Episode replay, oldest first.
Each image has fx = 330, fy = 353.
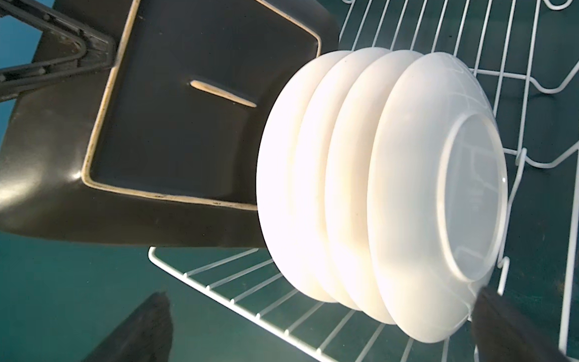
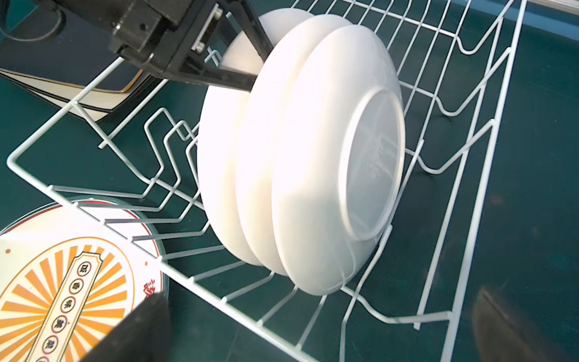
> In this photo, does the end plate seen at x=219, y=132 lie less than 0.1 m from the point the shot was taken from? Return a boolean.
false
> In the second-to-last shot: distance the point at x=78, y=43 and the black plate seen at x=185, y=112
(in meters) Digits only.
0.064
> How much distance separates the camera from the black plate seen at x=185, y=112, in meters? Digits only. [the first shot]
0.208
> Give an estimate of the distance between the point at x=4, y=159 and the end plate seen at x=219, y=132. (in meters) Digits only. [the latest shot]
0.352
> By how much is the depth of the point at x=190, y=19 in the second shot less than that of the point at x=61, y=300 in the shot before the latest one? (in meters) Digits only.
0.354
